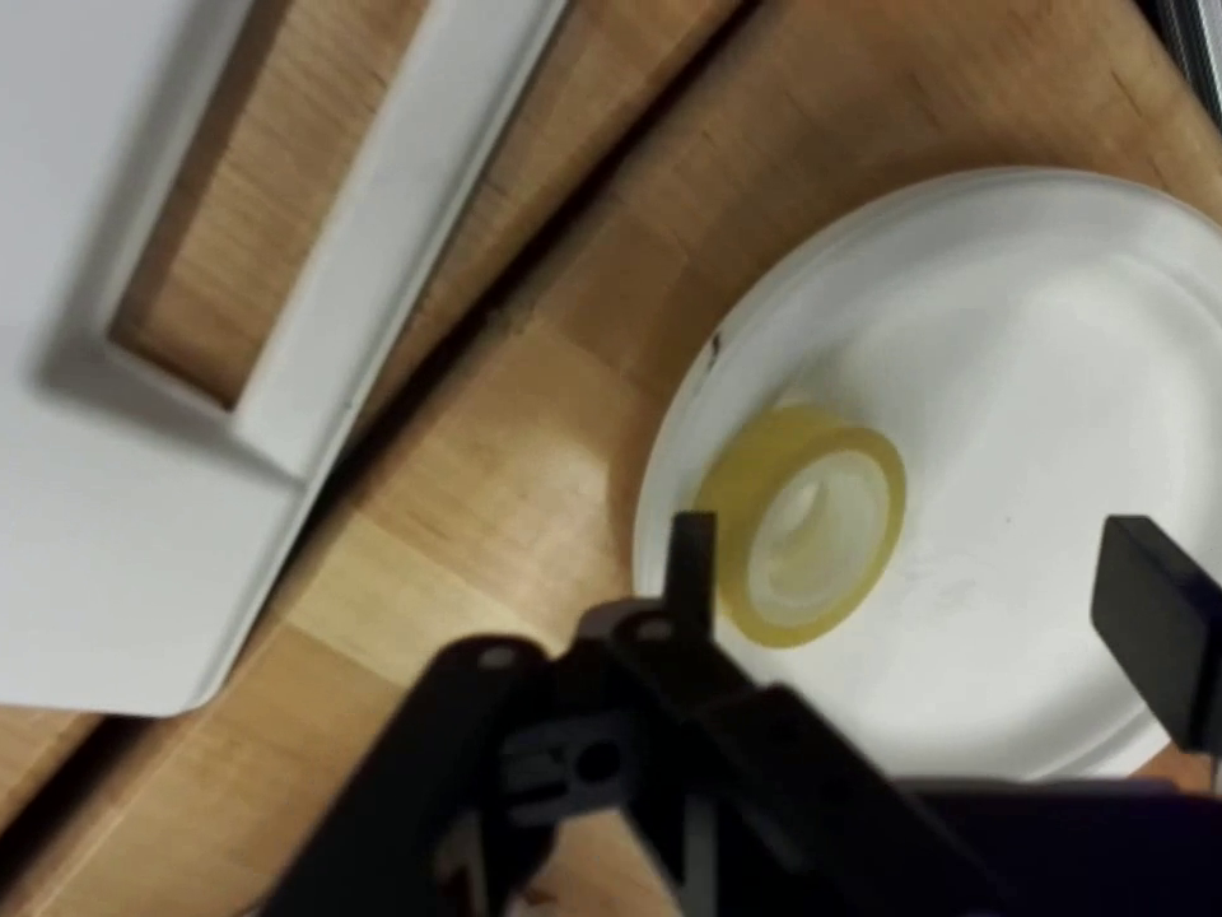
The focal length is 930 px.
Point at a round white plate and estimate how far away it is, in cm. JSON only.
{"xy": [1022, 316], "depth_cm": 19.1}
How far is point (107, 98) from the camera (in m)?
0.124
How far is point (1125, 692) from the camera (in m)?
0.226
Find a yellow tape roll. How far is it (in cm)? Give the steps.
Location: (801, 492)
Opposite edges: (741, 629), (844, 423)
Span in the image = √((844 - 741)² + (629 - 423)²) = 230 px
True span ≈ 4.6 cm
Distance from the camera = focal length × true span / span in the image = 930 × 4.6 / 230 = 18.6 cm
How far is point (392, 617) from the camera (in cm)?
19.0
